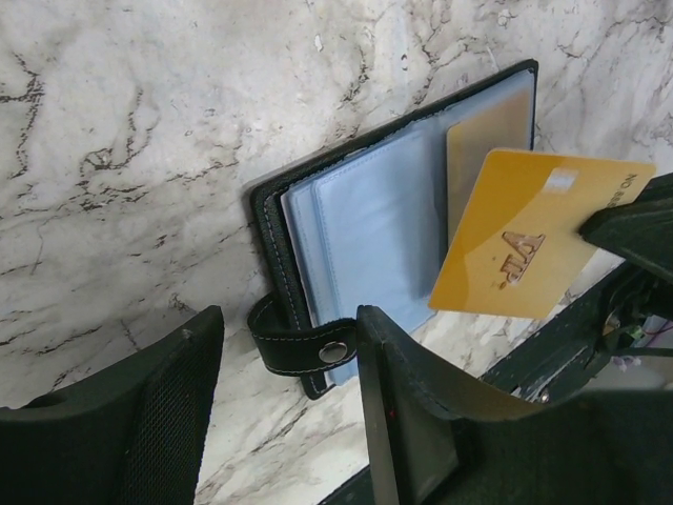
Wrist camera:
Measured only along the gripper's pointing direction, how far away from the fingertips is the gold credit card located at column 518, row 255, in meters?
0.032 m
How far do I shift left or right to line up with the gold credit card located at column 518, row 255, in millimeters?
88 mm right
